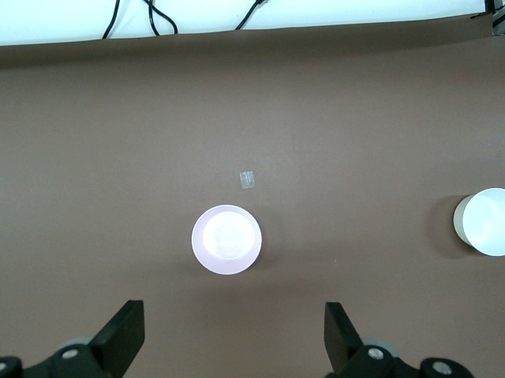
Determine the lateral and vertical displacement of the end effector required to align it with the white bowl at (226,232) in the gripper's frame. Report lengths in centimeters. left by 4.2; down by 4.7
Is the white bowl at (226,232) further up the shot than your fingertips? yes
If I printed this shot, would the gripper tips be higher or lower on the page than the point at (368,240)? lower
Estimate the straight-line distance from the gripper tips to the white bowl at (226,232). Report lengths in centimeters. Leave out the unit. 40.4
